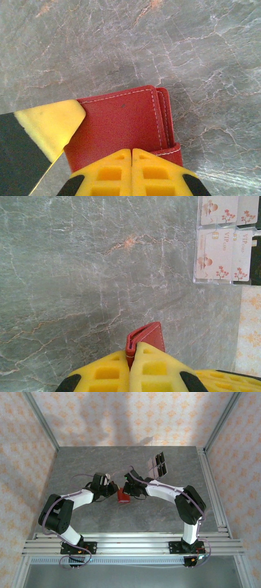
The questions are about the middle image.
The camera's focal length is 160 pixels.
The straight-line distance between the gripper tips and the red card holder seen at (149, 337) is 26 mm.
